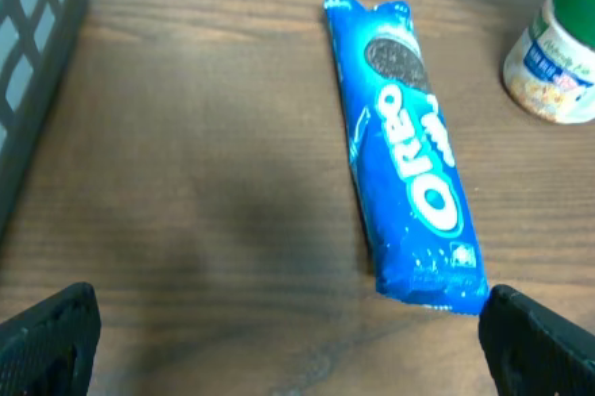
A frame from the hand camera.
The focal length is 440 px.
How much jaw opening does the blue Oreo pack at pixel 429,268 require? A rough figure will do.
5 cm
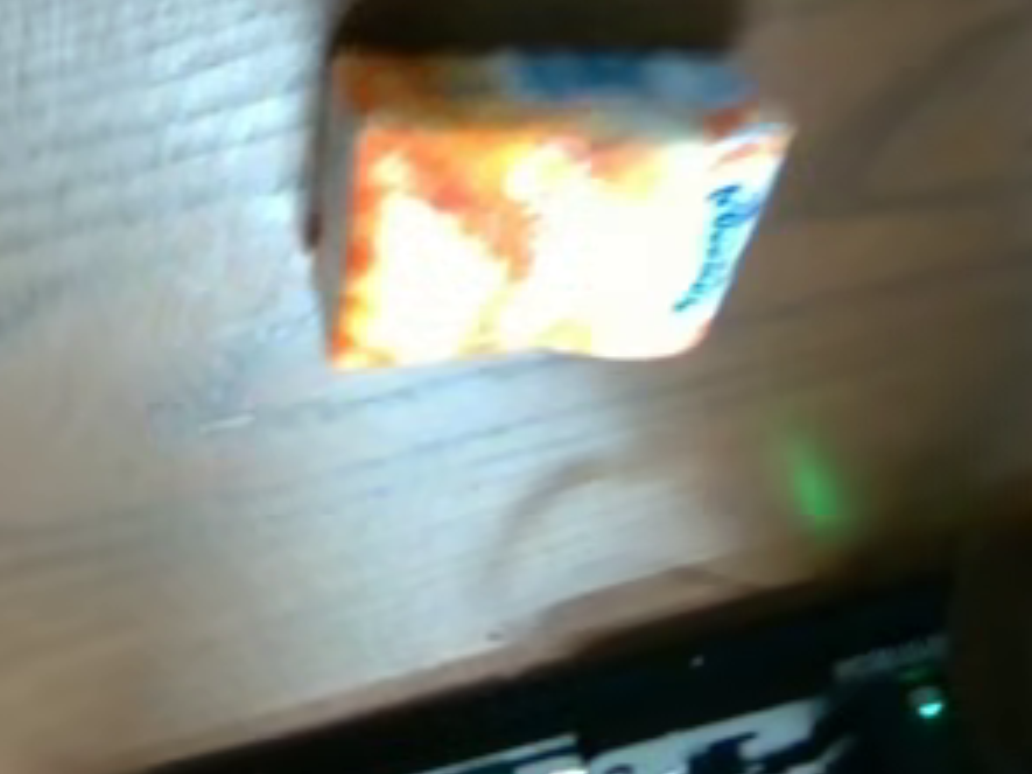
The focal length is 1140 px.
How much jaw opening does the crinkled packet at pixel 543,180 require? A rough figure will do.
5 cm
